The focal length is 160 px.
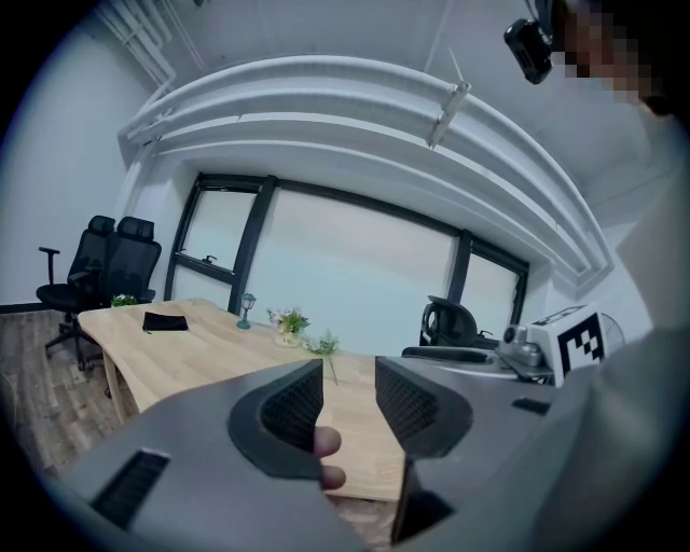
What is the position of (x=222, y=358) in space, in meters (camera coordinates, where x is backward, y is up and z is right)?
(-0.449, -0.285, -0.439)

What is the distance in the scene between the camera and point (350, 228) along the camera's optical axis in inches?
48.01

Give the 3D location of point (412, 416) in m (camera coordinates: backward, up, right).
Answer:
(-0.067, -0.074, 0.034)

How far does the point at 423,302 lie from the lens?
3.967 ft

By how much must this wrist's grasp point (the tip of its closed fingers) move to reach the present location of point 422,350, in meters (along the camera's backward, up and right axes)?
(-0.057, -0.031, 0.077)

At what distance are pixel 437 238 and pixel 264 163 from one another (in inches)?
57.58

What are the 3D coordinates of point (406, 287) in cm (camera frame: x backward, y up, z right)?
(-121.1, -7.9, 45.7)

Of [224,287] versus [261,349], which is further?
[224,287]

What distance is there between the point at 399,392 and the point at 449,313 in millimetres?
575

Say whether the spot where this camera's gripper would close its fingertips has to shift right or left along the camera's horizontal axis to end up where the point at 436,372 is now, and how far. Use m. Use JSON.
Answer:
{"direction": "right", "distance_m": 0.041}

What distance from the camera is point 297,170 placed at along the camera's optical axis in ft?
3.326

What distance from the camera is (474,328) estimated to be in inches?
16.79

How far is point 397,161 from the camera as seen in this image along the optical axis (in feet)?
2.915

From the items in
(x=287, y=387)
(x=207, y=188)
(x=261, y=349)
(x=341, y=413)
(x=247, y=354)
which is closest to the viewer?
(x=287, y=387)

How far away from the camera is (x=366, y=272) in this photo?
121.2 centimetres

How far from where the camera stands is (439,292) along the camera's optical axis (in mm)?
1212

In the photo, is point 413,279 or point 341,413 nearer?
point 341,413

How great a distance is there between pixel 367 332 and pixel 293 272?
731mm

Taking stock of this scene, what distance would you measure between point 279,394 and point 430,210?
131.3 cm

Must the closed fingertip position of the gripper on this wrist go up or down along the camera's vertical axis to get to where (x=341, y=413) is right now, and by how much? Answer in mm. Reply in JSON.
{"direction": "down", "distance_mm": 344}

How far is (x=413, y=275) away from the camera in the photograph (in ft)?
3.979

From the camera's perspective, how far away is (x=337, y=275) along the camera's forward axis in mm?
1211

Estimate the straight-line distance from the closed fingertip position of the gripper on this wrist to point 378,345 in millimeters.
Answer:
1213

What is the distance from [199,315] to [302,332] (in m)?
0.574

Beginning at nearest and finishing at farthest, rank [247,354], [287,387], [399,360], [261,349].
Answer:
[287,387] < [399,360] < [247,354] < [261,349]

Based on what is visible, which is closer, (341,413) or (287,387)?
(287,387)

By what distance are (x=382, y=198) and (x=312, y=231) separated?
0.589 meters
